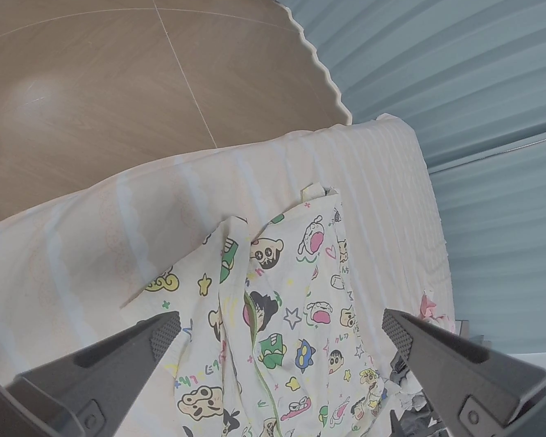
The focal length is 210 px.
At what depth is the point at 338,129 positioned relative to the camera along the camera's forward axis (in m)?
0.483

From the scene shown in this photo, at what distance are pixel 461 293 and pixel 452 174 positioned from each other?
0.935 meters

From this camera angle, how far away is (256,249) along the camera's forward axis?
262 millimetres

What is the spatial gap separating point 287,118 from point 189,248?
0.949m

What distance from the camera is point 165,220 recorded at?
207 mm

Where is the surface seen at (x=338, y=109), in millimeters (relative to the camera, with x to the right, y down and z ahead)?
(455, -755, 1329)

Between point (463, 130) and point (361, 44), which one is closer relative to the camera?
point (463, 130)

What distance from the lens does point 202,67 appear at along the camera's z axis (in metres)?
0.735

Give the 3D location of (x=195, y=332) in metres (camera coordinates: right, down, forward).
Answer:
(-0.079, 0.116, 0.196)

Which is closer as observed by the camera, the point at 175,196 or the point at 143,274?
the point at 143,274

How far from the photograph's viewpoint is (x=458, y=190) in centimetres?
99.8

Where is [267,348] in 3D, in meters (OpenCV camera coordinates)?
(-0.007, 0.157, 0.234)

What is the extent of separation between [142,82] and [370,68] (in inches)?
50.33

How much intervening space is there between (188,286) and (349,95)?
1.539 m

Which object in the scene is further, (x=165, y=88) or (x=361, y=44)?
(x=361, y=44)

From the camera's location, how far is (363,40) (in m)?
1.022

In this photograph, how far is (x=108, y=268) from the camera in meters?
0.164

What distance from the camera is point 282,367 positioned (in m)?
0.243

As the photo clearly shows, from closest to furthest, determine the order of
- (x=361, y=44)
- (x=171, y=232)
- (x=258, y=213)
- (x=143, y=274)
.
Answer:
(x=143, y=274), (x=171, y=232), (x=258, y=213), (x=361, y=44)

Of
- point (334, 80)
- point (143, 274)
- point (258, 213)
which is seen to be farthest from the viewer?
point (334, 80)

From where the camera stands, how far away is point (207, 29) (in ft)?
2.535

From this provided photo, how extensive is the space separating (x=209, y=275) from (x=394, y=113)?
4.614 ft

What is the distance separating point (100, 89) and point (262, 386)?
0.861m
